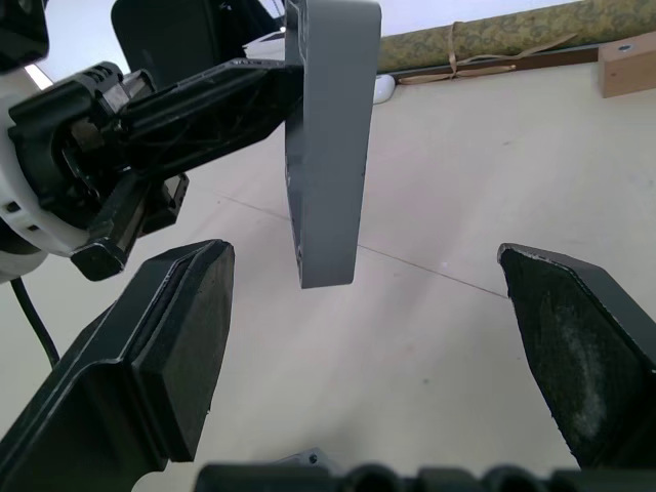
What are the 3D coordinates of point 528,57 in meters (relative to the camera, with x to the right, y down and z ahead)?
(0.208, -0.196, 0.419)

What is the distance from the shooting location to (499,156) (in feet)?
1.082

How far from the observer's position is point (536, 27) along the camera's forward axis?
41.6 cm

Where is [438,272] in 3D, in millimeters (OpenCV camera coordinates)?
(73, 19, 273)

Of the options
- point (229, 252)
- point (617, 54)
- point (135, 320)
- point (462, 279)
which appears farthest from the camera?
point (617, 54)

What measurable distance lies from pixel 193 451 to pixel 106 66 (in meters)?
0.153

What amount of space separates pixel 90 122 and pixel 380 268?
208 millimetres

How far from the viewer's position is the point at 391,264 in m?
0.294

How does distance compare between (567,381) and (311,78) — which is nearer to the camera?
(567,381)

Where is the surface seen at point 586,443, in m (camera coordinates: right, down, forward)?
(0.044, 0.034, 0.068)

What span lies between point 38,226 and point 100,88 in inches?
2.07

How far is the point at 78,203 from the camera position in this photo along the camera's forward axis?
0.464 feet

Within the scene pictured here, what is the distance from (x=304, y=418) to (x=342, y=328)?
6.3 cm

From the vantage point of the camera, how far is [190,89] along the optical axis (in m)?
0.137

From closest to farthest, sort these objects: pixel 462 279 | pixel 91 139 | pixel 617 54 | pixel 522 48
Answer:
pixel 91 139 → pixel 462 279 → pixel 617 54 → pixel 522 48

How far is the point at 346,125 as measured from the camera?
0.114 m

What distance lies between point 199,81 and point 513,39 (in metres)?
0.417

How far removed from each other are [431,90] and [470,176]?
189 mm

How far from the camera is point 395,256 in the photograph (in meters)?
0.298

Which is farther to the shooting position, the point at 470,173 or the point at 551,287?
the point at 470,173

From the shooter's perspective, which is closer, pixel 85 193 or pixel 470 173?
pixel 85 193

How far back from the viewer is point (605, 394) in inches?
2.50

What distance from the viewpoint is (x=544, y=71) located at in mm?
395
